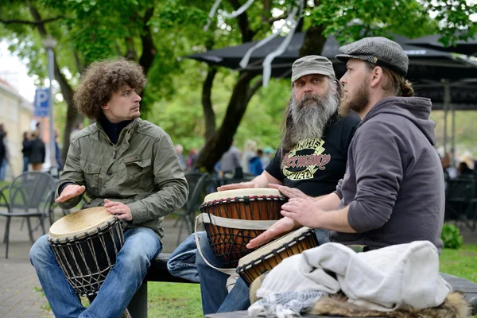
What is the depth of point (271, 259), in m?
3.34
